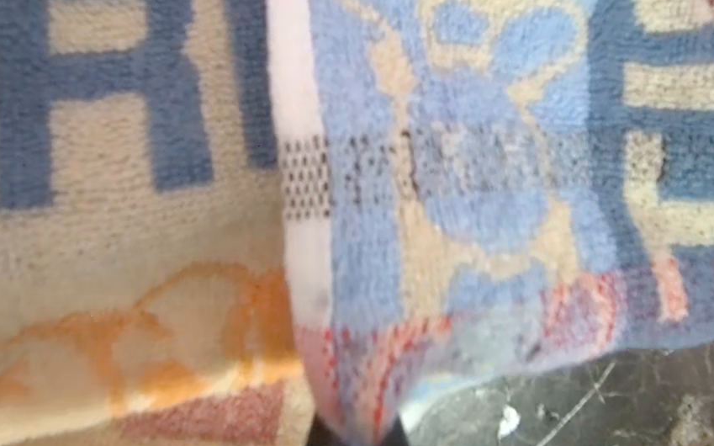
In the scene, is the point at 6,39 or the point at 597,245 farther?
the point at 597,245

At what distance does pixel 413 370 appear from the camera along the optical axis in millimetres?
104

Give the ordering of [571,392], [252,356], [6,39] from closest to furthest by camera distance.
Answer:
[6,39] < [252,356] < [571,392]

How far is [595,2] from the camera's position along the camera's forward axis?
120mm

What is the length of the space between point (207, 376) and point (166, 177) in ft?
0.130

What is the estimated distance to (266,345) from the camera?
0.125 metres

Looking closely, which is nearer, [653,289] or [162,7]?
[162,7]

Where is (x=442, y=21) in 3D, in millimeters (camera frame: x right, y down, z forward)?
(17, -38, 108)

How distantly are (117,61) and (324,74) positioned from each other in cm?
4.3

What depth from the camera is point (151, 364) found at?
122 mm

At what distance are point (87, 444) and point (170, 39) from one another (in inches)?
3.21

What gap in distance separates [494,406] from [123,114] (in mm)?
119

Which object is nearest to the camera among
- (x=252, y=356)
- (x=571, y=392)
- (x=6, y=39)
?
(x=6, y=39)

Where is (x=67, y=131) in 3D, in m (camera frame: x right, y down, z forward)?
(-0.057, -0.017, 0.110)

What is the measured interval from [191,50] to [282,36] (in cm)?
2.5

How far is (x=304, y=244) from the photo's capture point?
97 mm

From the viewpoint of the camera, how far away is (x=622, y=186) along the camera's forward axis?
5.04 inches

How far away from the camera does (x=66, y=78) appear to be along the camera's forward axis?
107 mm

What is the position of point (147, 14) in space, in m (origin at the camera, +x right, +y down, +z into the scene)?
(-0.042, -0.039, 0.108)

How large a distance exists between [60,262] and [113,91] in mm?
33

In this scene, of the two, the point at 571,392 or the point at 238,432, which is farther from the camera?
the point at 571,392

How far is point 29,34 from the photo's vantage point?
0.341 feet

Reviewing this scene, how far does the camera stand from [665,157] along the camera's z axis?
12.8cm
